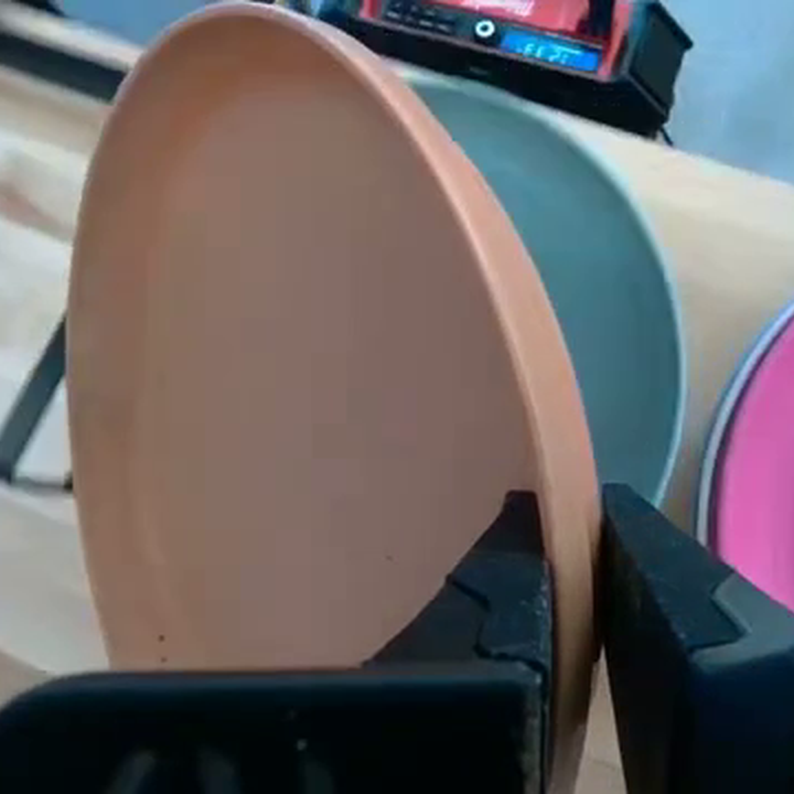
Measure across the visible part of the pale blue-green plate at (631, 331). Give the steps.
True size ≈ 12.4 cm
Edges: (498, 90), (675, 455)
Apparent size = √((675 - 498)² + (455 - 90)²) = 406 px
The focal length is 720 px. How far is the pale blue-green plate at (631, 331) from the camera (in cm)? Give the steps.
Distance = focal length × true size / apparent size = 720 × 12.4 / 406 = 22.0 cm
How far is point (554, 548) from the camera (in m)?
0.083
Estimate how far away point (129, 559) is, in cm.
20.7
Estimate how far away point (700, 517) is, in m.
0.209
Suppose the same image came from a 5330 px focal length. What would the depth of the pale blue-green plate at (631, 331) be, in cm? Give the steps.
Distance = focal length × true size / apparent size = 5330 × 12.4 / 406 = 162.8 cm
